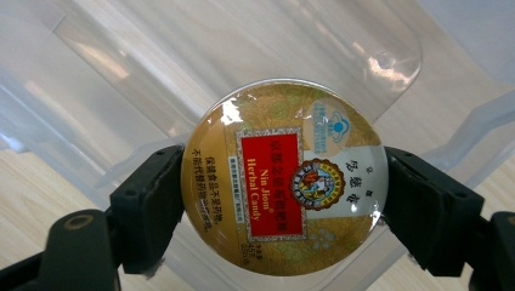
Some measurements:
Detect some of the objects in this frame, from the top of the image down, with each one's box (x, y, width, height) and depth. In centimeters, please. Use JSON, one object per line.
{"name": "clear plastic container", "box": [0, 0, 424, 290], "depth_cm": 18.9}
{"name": "clear plastic container", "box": [418, 0, 97, 188], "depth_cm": 19.7}

